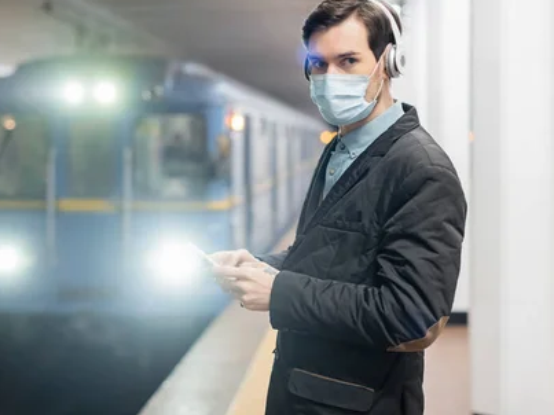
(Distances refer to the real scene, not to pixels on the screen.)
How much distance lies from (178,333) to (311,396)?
18.8ft

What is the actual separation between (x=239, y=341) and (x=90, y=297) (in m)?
1.44

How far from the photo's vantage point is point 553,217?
14.1 ft

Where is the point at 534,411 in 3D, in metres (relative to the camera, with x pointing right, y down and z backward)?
(1.33, 1.06, -4.38)

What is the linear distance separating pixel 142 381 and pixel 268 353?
1.79 metres

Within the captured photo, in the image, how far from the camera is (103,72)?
7.62 m

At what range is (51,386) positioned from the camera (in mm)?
7769

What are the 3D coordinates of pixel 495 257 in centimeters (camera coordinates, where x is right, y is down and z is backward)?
(113, 26, -435)

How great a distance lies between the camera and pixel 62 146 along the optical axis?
7668 millimetres

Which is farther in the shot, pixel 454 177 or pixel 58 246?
pixel 58 246

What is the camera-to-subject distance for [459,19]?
7027 millimetres

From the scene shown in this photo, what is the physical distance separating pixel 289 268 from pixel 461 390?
3.78 metres

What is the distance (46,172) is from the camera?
763 cm

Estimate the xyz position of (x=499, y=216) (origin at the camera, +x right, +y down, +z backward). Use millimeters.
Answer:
(1144, 45, -4318)

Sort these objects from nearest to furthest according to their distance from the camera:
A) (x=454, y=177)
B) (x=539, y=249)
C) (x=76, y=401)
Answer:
(x=454, y=177)
(x=539, y=249)
(x=76, y=401)

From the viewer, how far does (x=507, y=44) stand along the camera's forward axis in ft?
13.9

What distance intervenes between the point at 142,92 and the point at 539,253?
4.39m

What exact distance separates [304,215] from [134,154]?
559 cm

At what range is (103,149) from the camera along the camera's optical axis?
7687mm

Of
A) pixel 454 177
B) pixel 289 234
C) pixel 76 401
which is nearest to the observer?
pixel 454 177

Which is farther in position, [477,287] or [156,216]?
[156,216]

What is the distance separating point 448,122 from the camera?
23.9ft

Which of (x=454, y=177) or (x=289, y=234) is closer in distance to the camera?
(x=454, y=177)
